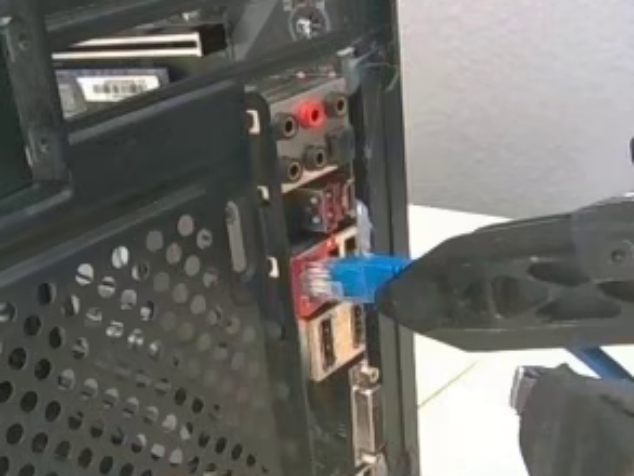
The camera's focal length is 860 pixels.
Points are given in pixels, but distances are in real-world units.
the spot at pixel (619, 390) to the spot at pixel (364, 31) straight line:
7.1 inches
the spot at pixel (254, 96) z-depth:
8.7 inches
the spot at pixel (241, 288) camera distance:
8.9 inches
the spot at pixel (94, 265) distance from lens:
7.3 inches
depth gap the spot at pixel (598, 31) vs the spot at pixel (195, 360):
18.1 inches
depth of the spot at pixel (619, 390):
3.5 inches
